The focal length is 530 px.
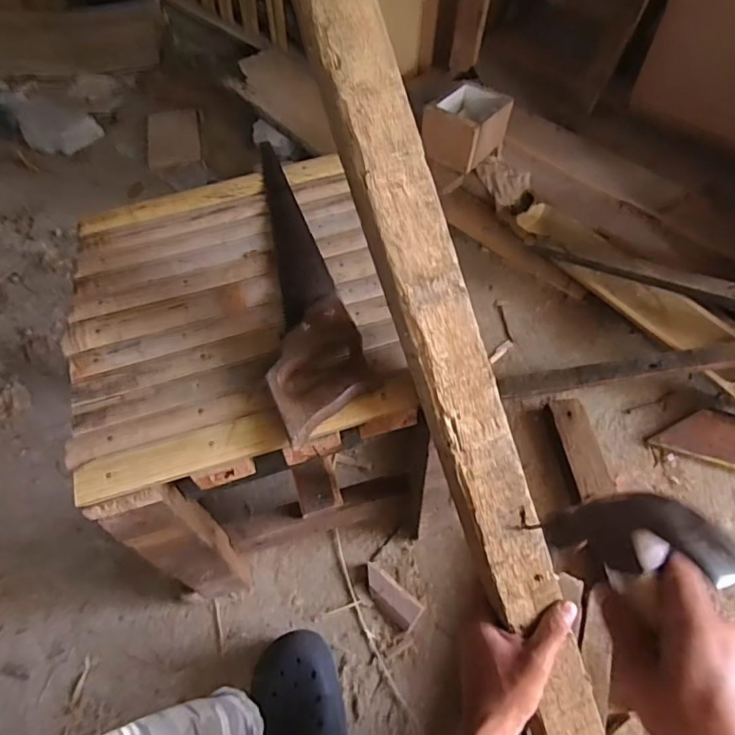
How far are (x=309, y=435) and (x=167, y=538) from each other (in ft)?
0.694

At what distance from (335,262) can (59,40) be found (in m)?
1.719

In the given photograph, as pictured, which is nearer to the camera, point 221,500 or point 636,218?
point 221,500

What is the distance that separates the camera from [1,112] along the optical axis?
57.59 inches

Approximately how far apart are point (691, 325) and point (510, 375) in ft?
1.049

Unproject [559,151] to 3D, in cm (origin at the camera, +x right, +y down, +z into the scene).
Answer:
(40.7, -45.7, 114.4)

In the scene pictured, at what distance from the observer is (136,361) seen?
20.06 inches

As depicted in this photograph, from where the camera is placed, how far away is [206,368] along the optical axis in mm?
505

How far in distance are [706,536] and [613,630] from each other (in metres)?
0.087

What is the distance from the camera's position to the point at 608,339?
969 mm

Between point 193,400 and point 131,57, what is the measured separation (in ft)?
5.220

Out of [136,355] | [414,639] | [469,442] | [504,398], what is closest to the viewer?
[469,442]

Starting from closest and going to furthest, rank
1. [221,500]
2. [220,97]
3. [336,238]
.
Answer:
[336,238]
[221,500]
[220,97]

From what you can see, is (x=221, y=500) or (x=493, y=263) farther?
(x=493, y=263)

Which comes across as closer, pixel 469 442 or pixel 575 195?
pixel 469 442

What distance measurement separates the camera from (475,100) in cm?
117.8

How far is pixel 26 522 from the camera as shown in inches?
32.97

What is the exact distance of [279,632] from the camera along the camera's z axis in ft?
2.414

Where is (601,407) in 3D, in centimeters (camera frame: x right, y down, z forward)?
(39.7, 6.9, 91.6)

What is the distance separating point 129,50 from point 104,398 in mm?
1598

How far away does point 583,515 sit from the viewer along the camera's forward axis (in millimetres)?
373

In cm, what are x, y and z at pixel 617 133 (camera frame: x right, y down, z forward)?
(55.5, -52.0, 120.4)

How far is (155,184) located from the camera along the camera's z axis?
1292mm
